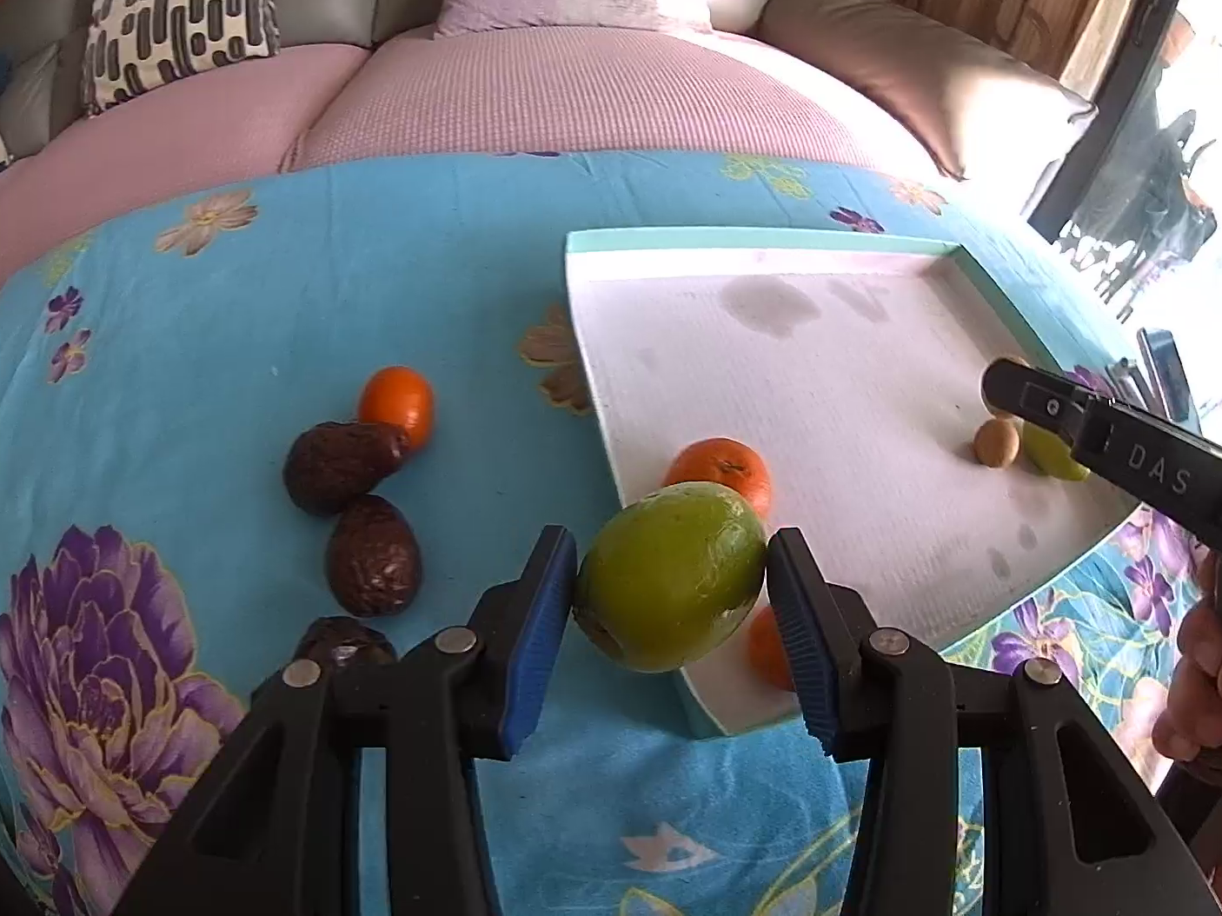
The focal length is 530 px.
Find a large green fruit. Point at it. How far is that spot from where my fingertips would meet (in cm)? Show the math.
Where the fingertips would meet: pixel (664, 537), depth ~ 13.1 cm
Large green fruit: pixel (670, 587), depth ~ 10.2 cm
Ahead = object depth - fingertip depth = 10.2 - 13.1 = -2.9 cm
Right of the fingertips ~ 0.1 cm
Down from the fingertips ~ 0.3 cm
Distance = sqrt(ahead**2 + right**2 + down**2) = sqrt((-2.9)**2 + 0.1**2 + 0.3**2) = 2.9 cm
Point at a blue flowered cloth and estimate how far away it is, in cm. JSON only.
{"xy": [222, 308], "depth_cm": 22.1}
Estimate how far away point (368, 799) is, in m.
0.12
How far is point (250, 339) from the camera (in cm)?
21.5
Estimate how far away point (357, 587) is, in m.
0.14
